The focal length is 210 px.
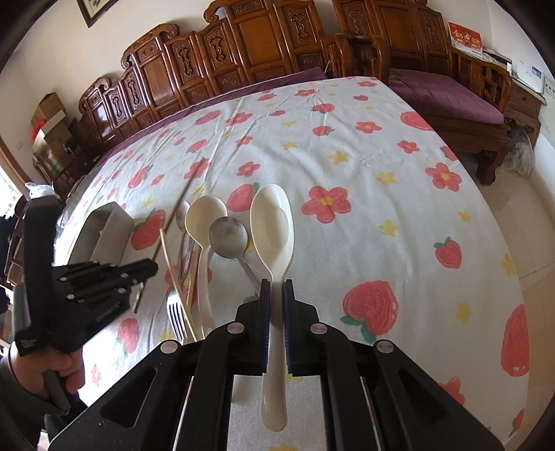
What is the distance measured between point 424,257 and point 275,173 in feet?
0.699

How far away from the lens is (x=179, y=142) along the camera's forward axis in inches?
18.22

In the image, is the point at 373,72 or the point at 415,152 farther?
the point at 373,72

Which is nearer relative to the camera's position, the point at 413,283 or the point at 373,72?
the point at 413,283

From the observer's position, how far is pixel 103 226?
1.106ft

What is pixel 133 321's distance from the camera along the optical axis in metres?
0.211

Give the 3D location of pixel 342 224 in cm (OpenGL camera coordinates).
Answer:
(6.9, 1.0, -21.3)

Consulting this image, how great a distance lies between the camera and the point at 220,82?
39.40 inches

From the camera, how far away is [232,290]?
204 millimetres

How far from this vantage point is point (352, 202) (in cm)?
22.5

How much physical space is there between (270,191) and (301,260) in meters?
0.081

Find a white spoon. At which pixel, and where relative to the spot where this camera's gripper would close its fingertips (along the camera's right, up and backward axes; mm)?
(272, 222), offset (-3, 44, -17)

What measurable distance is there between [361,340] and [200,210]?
22.1 cm

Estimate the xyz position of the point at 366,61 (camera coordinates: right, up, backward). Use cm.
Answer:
(35.5, 67.8, -57.5)

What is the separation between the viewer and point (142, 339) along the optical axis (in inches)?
7.65

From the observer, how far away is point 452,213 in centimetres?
18.1

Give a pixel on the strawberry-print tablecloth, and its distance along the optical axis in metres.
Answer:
[347,156], 0.271 metres

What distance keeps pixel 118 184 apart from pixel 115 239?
0.974 feet

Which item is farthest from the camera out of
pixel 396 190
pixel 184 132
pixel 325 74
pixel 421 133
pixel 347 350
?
pixel 325 74
